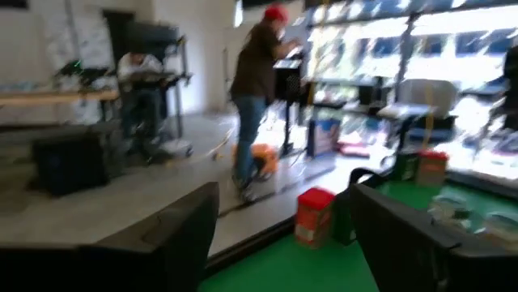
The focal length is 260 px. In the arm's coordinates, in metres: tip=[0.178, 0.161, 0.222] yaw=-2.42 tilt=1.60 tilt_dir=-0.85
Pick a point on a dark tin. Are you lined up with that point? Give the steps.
Dark tin: pixel (344, 219)
Where the gripper would land, going straight down: below the image
Offset right in the image ≈ 0.125 m
Offset up in the image ≈ 0.271 m
Image right, in the arm's axes = (cos(yaw), sin(yaw)) = (cos(-2.42), sin(-2.42)) = (-0.751, -0.661)
Image up, in the arm's axes = (-sin(yaw), cos(yaw)) = (0.661, -0.751)
Move = offset right · image right + offset up · image up = 0.125 · (-0.751, -0.661) + 0.271 · (0.661, -0.751) = (0.085, -0.286) m
Goal = tip + move = (0.178, 0.161) + (0.085, -0.286) = (0.263, -0.125) m
Length of the move = √(0.085² + (-0.286)²) = 0.298 m
Lined up (within 0.02 m)? 0.298 ≥ 0.02, so no
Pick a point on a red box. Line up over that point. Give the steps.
Red box: pixel (314, 215)
Where the gripper would land, going straight down: below the image
Offset right in the image ≈ 0.073 m
Offset up in the image ≈ 0.260 m
Image right, in the arm's axes = (cos(yaw), sin(yaw)) = (cos(-2.42), sin(-2.42)) = (-0.751, -0.661)
Image up, in the arm's axes = (-sin(yaw), cos(yaw)) = (0.661, -0.751)
Move = offset right · image right + offset up · image up = 0.073 · (-0.751, -0.661) + 0.260 · (0.661, -0.751) = (0.117, -0.244) m
Goal = tip + move = (0.178, 0.161) + (0.117, -0.244) = (0.295, -0.083) m
Length of the move = √(0.117² + (-0.244)²) = 0.271 m
Lined up before moving (within 0.02 m)? 0.271 ≥ 0.02, so no
